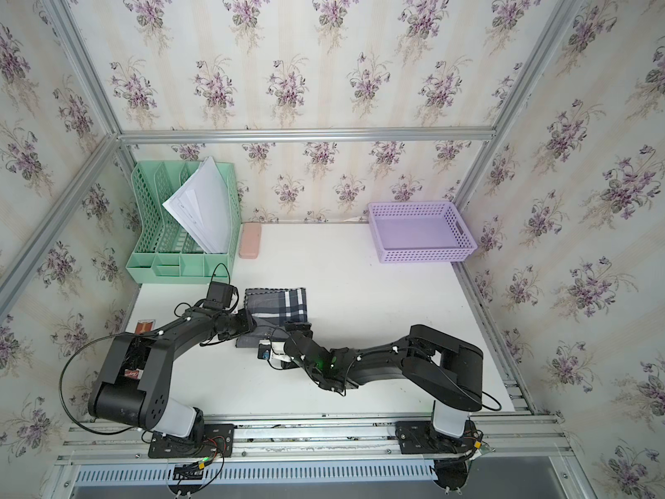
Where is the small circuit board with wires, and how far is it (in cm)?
(188, 469), 72.0 cm
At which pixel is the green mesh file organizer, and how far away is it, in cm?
(165, 251), 109.5 cm
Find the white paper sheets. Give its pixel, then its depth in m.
(202, 204), 0.966 m
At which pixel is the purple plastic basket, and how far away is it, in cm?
(431, 230), 118.1 cm
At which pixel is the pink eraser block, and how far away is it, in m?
(250, 237), 1.181 m
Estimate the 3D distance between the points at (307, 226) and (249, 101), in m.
0.52
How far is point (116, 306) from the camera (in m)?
0.98
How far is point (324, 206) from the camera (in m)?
1.23
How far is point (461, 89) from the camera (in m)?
0.90
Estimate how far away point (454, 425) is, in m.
0.60
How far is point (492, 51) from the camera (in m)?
0.82
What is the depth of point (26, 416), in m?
0.65
